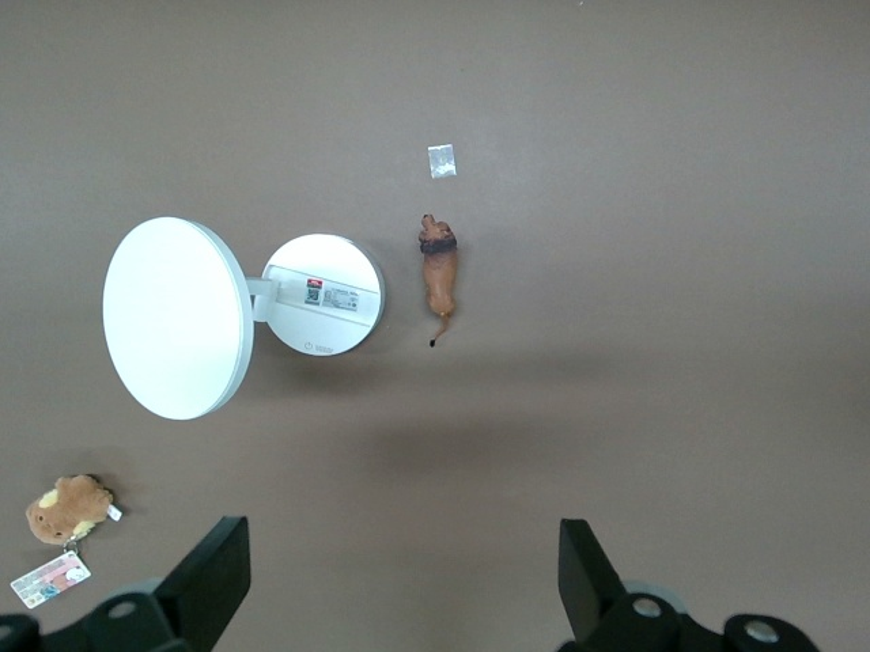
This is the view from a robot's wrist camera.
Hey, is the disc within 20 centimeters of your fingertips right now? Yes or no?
no

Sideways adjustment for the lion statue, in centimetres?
right 1.0 centimeters

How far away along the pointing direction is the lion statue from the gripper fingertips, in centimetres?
32.1 centimeters

